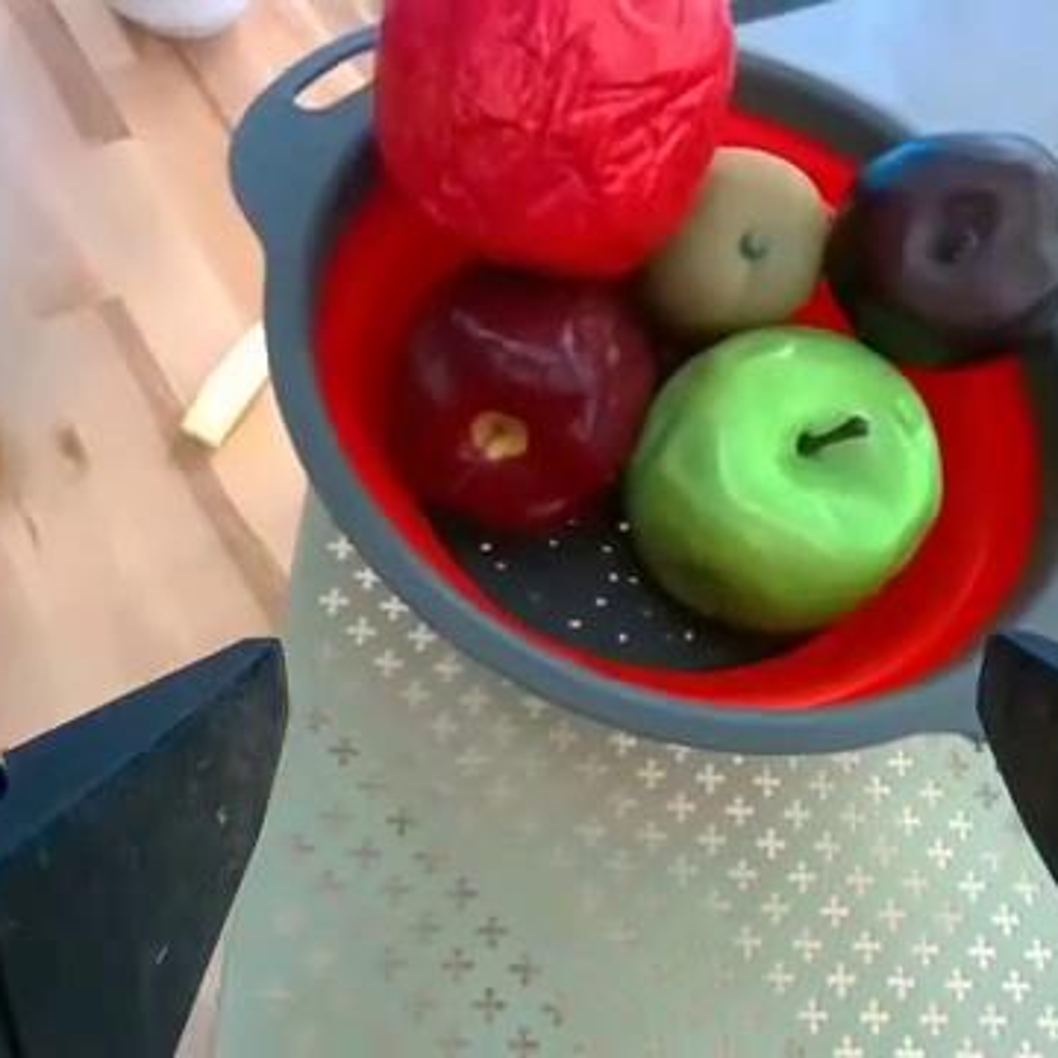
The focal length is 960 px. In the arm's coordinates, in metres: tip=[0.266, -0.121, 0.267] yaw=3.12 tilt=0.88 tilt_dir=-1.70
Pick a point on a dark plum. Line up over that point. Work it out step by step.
Dark plum: pixel (968, 242)
Spot straight below the gripper: (531, 886)
Gap right in the image ≈ 0.085 m
Gap up in the image ≈ 0.124 m
Image right, in the arm's axes = (cos(yaw), sin(yaw)) = (cos(3.12), sin(3.12)) = (-1.000, 0.022)
Image up, in the arm's axes = (-sin(yaw), cos(yaw)) = (-0.022, -1.000)
Move = gap right * image right + gap up * image up = 0.085 * (-1.000, 0.022) + 0.124 * (-0.022, -1.000) = (-0.088, -0.122) m
Goal = tip + move = (0.266, -0.121) + (-0.088, -0.122) = (0.178, -0.243) m
Distance to move = sqrt((-0.088)^2 + (-0.122)^2) = 0.150 m
Lined up already (within 0.02 m)? 0.150 >= 0.02, so no
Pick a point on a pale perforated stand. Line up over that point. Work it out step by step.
Pale perforated stand: pixel (603, 880)
Spot straight below the gripper: (531, 886)
Gap right in the image ≈ 0.018 m
Gap up in the image ≈ 0.002 m
Image right, in the arm's axes = (cos(yaw), sin(yaw)) = (cos(3.12), sin(3.12)) = (-1.000, 0.022)
Image up, in the arm's axes = (-sin(yaw), cos(yaw)) = (-0.022, -1.000)
Move = gap right * image right + gap up * image up = 0.018 * (-1.000, 0.022) + 0.002 * (-0.022, -1.000) = (-0.018, -0.002) m
Goal = tip + move = (0.266, -0.121) + (-0.018, -0.002) = (0.248, -0.123) m
Distance to move = sqrt((-0.018)^2 + (-0.002)^2) = 0.018 m
Lined up already (within 0.02 m)? 0.018 < 0.02, so yes
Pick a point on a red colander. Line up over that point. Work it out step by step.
Red colander: pixel (1044, 468)
Spot straight below the gripper: (531, 886)
Gap right in the image ≈ 0.119 m
Gap up in the image ≈ 0.091 m
Image right, in the arm's axes = (cos(yaw), sin(yaw)) = (cos(3.12), sin(3.12)) = (-1.000, 0.022)
Image up, in the arm's axes = (-sin(yaw), cos(yaw)) = (-0.022, -1.000)
Move = gap right * image right + gap up * image up = 0.119 * (-1.000, 0.022) + 0.091 * (-0.022, -1.000) = (-0.121, -0.088) m
Goal = tip + move = (0.266, -0.121) + (-0.121, -0.088) = (0.145, -0.209) m
Distance to move = sqrt((-0.121)^2 + (-0.088)^2) = 0.150 m
Lined up already (within 0.02 m)? 0.150 >= 0.02, so no
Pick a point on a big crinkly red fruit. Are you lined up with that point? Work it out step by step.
Big crinkly red fruit: pixel (551, 119)
Spot straight below the gripper: (531, 886)
Gap right in the image ≈ -0.012 m, after correcting for the viewing angle (in raw pixels, the point is right of the landing spot)
Gap up in the image ≈ 0.120 m
Image right, in the arm's axes = (cos(yaw), sin(yaw)) = (cos(3.12), sin(3.12)) = (-1.000, 0.022)
Image up, in the arm's axes = (-sin(yaw), cos(yaw)) = (-0.022, -1.000)
Move = gap right * image right + gap up * image up = -0.012 * (-1.000, 0.022) + 0.120 * (-0.022, -1.000) = (0.009, -0.120) m
Goal = tip + move = (0.266, -0.121) + (0.009, -0.120) = (0.275, -0.241) m
Distance to move = sqrt(0.009^2 + (-0.120)^2) = 0.120 m
Lined up (within 0.02 m)? 0.120 >= 0.02, so no
